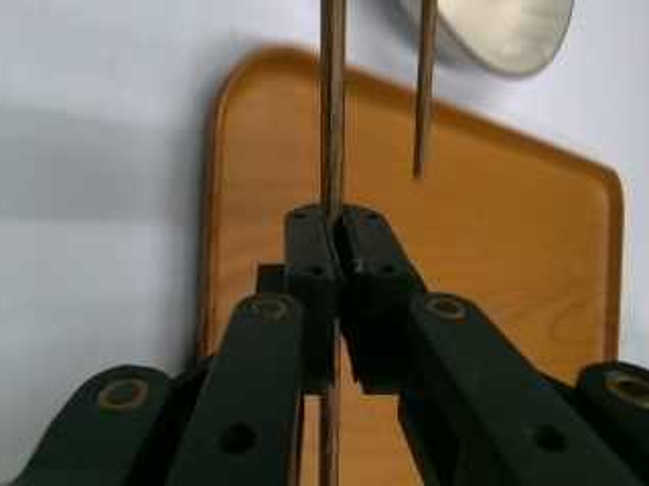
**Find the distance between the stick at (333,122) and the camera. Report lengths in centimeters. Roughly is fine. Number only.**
10

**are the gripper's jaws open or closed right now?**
closed around something thin

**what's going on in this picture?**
a black gripper is holding a thin brown stick above a brown wooden-looking tray on a white surface, with another stick and part of a pale round dish nearby.

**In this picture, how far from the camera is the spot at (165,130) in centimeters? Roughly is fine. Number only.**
13

